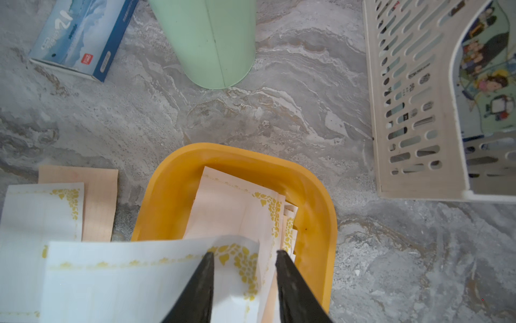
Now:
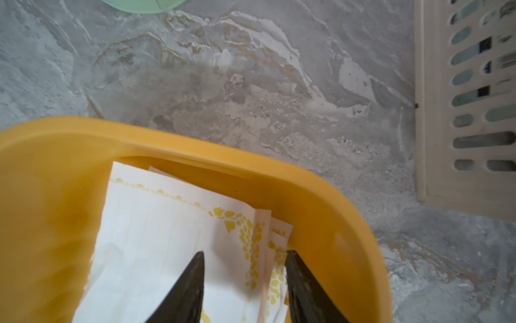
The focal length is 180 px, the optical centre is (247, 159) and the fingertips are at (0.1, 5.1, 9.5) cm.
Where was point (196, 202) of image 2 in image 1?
[245, 189]
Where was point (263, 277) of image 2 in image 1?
[281, 231]
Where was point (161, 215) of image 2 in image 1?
[226, 196]
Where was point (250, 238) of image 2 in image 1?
[274, 208]
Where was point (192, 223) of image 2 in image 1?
[243, 200]
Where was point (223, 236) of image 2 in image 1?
[259, 207]
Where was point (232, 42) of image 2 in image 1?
[263, 103]
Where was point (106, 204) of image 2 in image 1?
[199, 187]
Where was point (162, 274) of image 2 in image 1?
[226, 229]
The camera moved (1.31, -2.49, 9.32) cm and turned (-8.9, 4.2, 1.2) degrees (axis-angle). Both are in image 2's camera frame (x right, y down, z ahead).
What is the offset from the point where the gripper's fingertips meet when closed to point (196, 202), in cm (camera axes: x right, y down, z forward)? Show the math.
In image 1: (245, 189)
Lens distortion: small
With the camera's turn undone = (245, 189) rotated by (8.9, -4.2, -1.2) degrees = (232, 161)
Disparity in y = 161 - 202 = -41 px
Pixels from centre = 161 - 159 = 2 px
Depth = (focal length · move down - pixels from centre · move ahead) / disparity = (180 · (-2.49) - 2 · 9.32) / (-41) = (-448.2 - 18.64) / (-41) = -466.84 / (-41) = 11.4 cm
Right of the camera ≈ -3.3 cm
Down from the camera ≈ 2.5 cm
From the fingertips = (right, down, depth) - fingertips = (-3.3, 2.5, 11.4) - (0.1, 5.1, 9.5) = (-3.4, -2.6, 1.9) cm
If I closed now, would that point be between the fingertips? no
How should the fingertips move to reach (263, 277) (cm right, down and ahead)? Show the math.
In image 1: (281, 231)
Lens distortion: small
With the camera's turn undone = (281, 231) rotated by (8.9, -4.2, -1.2) degrees = (267, 199)
Disparity in y = 199 - 277 = -78 px
Pixels from centre = 199 - 159 = 40 px
Depth = (focal length · move down - pixels from centre · move ahead) / disparity = (180 · (-2.49) - 40 · 9.32) / (-78) = (-448.2 - 372.8) / (-78) = -821 / (-78) = 10.5 cm
Right of the camera ≈ 0.9 cm
Down from the camera ≈ 6.4 cm
From the fingertips = (right, down, depth) - fingertips = (0.9, 6.4, 10.5) - (0.1, 5.1, 9.5) = (0.8, 1.3, 1.0) cm
If I closed now, would that point be between the fingertips? maybe
